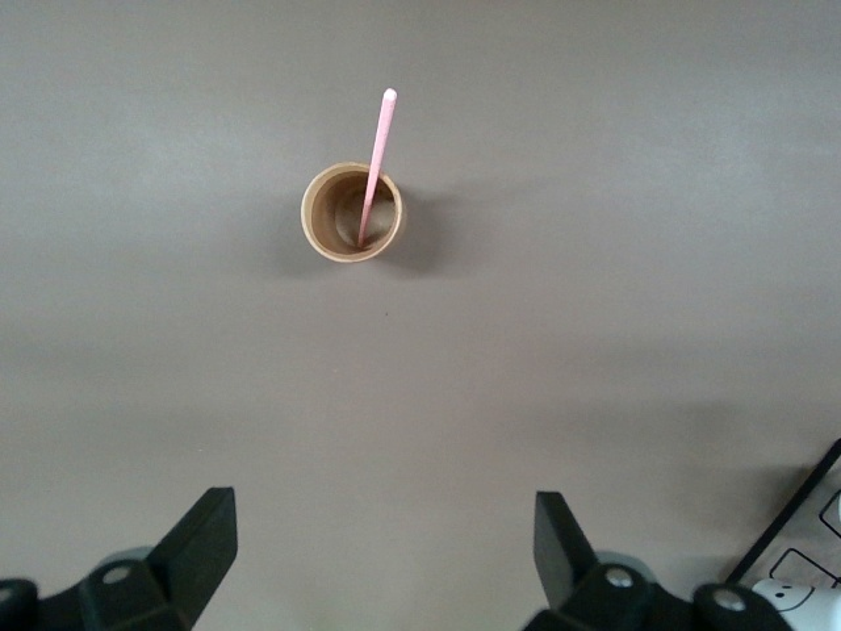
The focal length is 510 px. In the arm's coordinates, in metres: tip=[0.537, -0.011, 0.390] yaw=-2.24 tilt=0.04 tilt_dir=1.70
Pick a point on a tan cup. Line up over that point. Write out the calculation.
Tan cup: at (331, 207)
Where the gripper would land: (419, 320)
Gap right in the picture ≈ -0.083 m
Gap up in the picture ≈ 0.119 m
Picture right, in the arm's axes = (cos(yaw), sin(yaw)) = (cos(-2.24), sin(-2.24)) = (-0.620, -0.784)
Picture up, in the arm's axes = (-sin(yaw), cos(yaw)) = (0.784, -0.620)
Move = gap right * picture right + gap up * picture up = -0.083 * (-0.620, -0.784) + 0.119 * (0.784, -0.620) = (0.145, -0.009) m
New position = tip + move = (0.537, -0.011) + (0.145, -0.009) = (0.682, -0.020) m
Distance to move = sqrt(0.145^2 + (-0.009)^2) = 0.145 m
Lined up already (within 0.02 m)? 0.145 >= 0.02, so no
